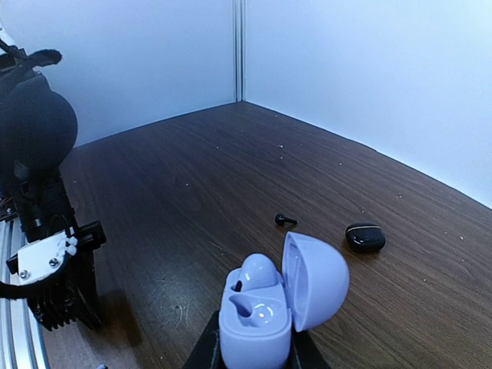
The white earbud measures 12 mm across.
